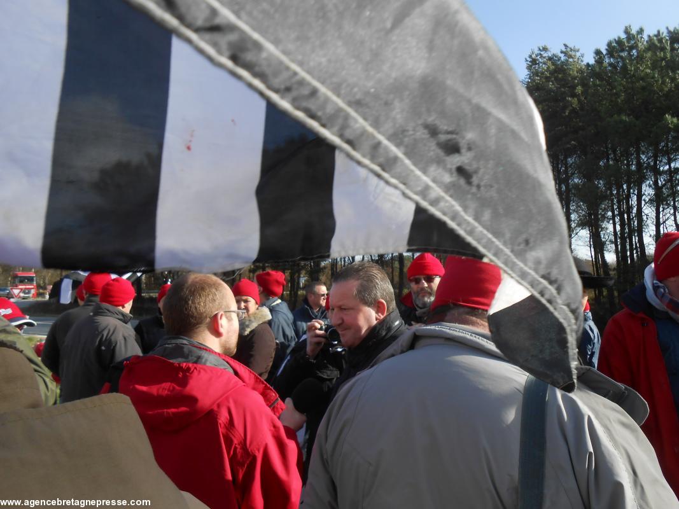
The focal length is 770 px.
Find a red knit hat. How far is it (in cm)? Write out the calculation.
Pixel: (467, 284)
Edges: (436, 291), (501, 275)
Span in pixels = √((501 - 436)² + (291 - 275)²) = 67 px
Physical span ≈ 19.0 cm
Depth = focal length · physical span / span in pixels = 770 · 19.0 / 67 = 218.4 cm
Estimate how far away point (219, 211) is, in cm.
145.8
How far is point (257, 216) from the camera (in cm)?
147.0
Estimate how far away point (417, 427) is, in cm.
190.5
